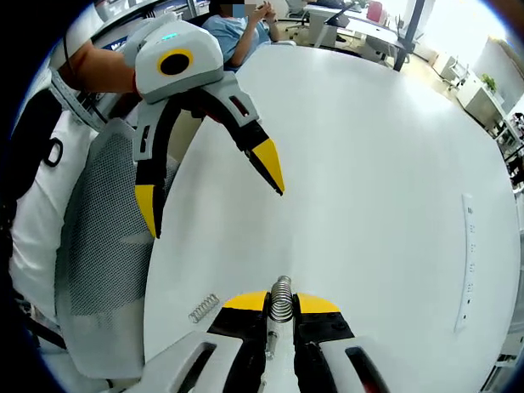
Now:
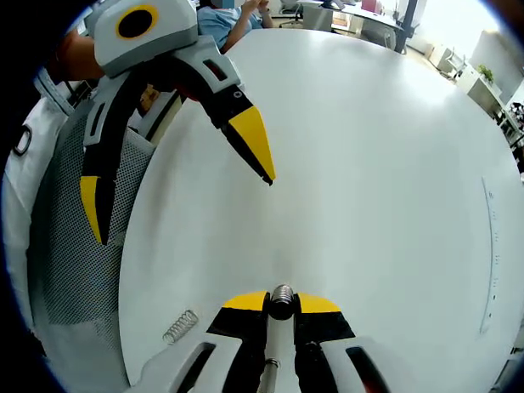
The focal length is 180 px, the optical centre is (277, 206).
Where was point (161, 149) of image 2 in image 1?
[185, 161]
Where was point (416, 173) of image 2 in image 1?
[399, 190]
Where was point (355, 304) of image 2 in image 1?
[340, 292]
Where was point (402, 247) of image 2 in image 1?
[381, 251]
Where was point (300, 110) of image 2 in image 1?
[304, 133]
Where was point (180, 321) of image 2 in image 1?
[203, 304]
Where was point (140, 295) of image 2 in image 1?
[167, 285]
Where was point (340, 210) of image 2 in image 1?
[331, 220]
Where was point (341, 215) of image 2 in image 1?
[332, 224]
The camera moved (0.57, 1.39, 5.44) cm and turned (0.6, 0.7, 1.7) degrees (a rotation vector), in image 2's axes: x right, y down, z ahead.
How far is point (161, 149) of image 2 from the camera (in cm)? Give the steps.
Same point in image 1: (185, 161)
Lens distortion: too large to triangulate
Depth ≈ 20.5 cm
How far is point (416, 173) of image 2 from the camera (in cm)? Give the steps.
Same point in image 1: (399, 190)
Lens distortion: too large to triangulate
Depth ≈ 17.5 cm
